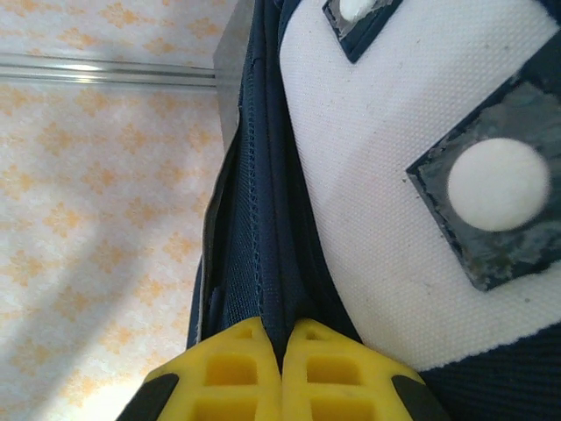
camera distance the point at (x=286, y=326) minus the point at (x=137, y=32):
-0.459 m
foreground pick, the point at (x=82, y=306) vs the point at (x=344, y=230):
the point at (x=344, y=230)
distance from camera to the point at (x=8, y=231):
0.547 m
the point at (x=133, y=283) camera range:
0.618 m
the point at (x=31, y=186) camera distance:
0.566 m
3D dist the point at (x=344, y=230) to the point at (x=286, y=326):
0.028 m
